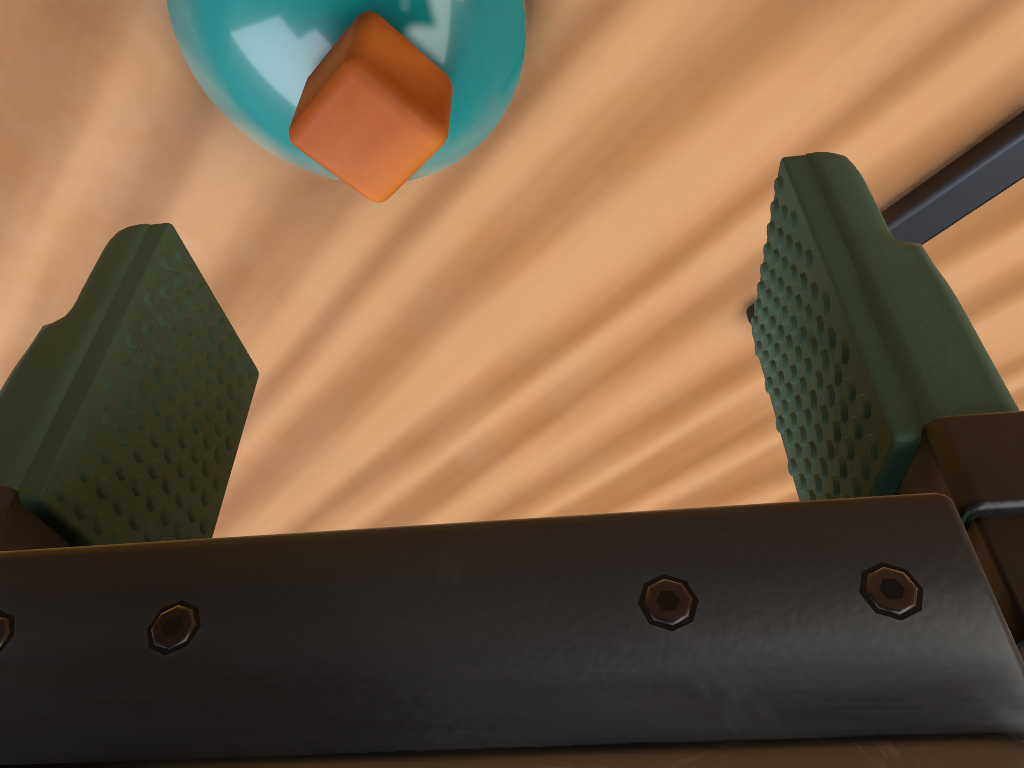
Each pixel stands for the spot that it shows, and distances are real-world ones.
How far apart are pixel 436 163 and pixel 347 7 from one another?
58 mm

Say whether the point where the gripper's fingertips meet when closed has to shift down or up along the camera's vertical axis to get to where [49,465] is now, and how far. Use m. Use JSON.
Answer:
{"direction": "down", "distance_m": 0.028}

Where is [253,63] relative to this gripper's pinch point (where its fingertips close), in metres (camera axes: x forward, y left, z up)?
(0.068, 0.063, 0.067)

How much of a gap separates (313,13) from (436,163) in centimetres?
6.0

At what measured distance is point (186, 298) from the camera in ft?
0.403

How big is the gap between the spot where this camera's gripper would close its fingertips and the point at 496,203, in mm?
156

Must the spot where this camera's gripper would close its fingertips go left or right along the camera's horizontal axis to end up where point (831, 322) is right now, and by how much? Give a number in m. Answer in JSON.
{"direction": "right", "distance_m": 0.045}

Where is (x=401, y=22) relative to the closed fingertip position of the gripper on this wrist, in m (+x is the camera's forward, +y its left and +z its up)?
(0.060, 0.023, 0.074)

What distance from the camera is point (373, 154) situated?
0.601 ft

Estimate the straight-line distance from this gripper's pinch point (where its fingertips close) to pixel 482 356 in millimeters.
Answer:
213

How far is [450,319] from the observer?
324 millimetres

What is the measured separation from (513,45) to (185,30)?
0.090m

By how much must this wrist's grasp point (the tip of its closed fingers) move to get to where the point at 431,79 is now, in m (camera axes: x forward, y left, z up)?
(0.058, 0.015, 0.058)

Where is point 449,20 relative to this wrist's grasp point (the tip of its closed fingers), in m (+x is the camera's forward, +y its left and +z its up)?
(0.063, 0.011, 0.076)

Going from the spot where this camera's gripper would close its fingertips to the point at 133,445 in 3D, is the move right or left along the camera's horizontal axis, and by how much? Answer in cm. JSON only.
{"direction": "left", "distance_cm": 4.8}

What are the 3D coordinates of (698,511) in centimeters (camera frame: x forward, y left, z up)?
(6.7, -1.7, -1.1)

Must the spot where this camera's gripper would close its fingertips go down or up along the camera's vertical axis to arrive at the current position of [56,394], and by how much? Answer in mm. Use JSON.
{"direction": "down", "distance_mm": 20}

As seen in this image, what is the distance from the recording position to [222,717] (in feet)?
0.199

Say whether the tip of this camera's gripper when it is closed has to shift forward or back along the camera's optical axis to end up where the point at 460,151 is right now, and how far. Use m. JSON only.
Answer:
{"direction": "forward", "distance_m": 0.106}

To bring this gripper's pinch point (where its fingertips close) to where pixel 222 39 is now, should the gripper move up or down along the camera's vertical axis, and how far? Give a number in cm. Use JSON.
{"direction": "up", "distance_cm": 7.2}
